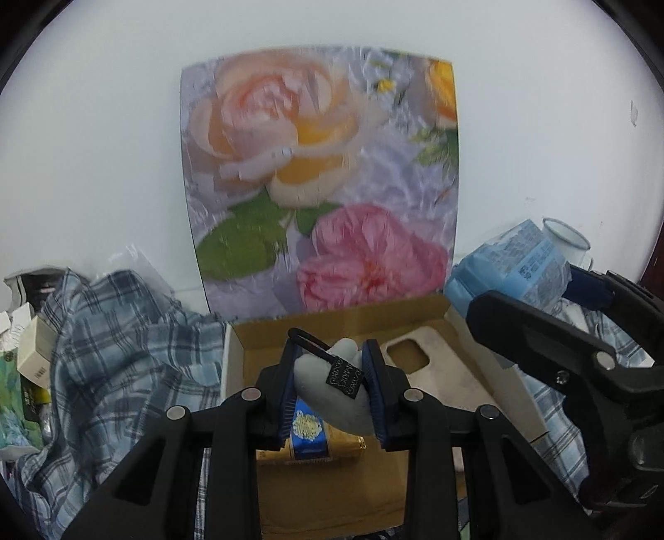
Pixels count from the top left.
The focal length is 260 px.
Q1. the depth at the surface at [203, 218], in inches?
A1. 9.1 in

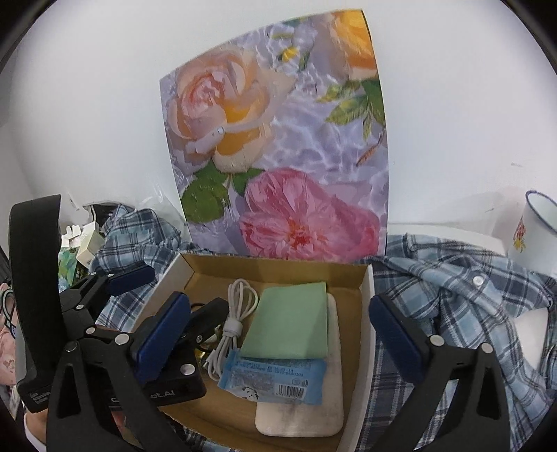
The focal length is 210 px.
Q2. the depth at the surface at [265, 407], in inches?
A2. 5.3 in

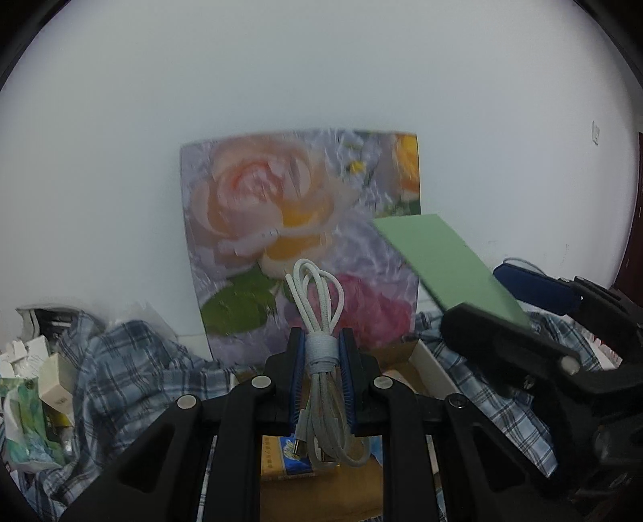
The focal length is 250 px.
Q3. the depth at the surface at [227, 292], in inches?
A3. 11.3 in

